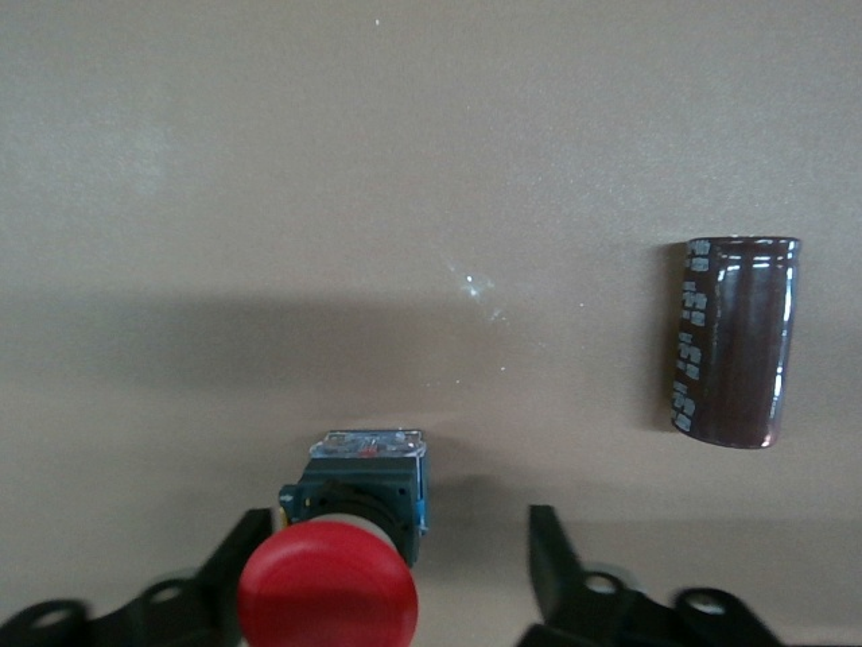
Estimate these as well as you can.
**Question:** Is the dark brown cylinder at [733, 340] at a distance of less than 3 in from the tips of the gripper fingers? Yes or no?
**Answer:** No.

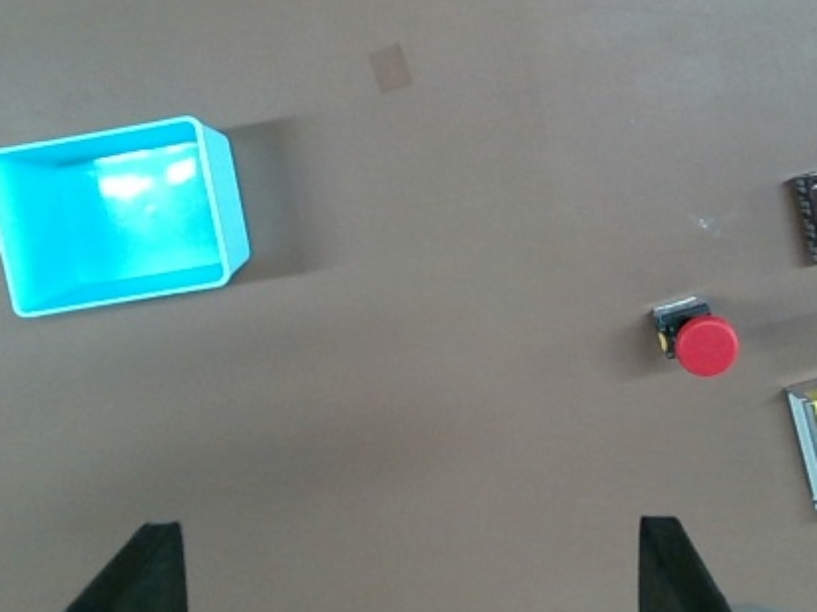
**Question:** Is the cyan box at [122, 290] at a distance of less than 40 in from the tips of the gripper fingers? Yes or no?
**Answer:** Yes.

